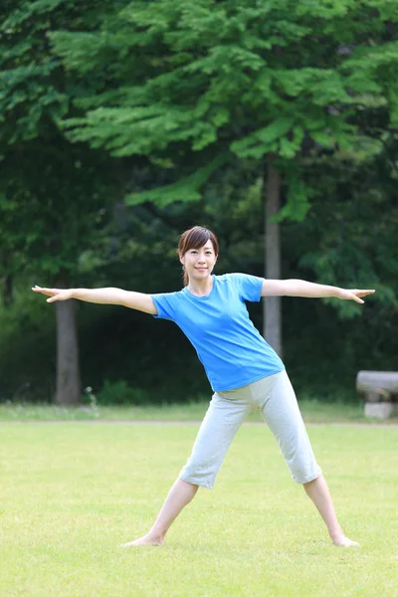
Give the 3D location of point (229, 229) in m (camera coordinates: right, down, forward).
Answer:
(0.74, -1.68, 27.17)

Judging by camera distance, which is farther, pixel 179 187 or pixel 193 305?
pixel 179 187

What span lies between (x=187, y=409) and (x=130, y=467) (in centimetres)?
877

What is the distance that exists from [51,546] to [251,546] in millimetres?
1206

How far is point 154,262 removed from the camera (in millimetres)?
27938

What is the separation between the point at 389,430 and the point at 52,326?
16044 millimetres

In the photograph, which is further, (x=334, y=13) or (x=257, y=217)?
(x=257, y=217)

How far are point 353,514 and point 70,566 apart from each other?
294 centimetres

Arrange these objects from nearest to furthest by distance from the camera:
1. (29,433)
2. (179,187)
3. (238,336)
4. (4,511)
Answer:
(238,336), (4,511), (29,433), (179,187)

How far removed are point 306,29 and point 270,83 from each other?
1041mm

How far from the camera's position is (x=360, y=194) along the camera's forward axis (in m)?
24.0

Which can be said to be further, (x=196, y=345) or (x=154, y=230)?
(x=154, y=230)

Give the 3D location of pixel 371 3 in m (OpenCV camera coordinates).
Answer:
(2.78, -4.76, 18.05)

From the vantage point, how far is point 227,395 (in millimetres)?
6578

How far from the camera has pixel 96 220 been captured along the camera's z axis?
23.8 m

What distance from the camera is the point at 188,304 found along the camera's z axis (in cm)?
652

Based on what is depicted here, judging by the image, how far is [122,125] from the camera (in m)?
19.0

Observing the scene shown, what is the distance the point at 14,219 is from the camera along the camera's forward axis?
23.2m

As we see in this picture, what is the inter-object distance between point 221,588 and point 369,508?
11.3 feet

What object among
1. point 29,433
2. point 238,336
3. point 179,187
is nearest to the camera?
point 238,336

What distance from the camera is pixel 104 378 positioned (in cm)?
2836

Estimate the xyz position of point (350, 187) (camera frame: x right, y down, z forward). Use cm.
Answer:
(327, -239, 2414)

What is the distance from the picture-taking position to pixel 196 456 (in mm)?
6613
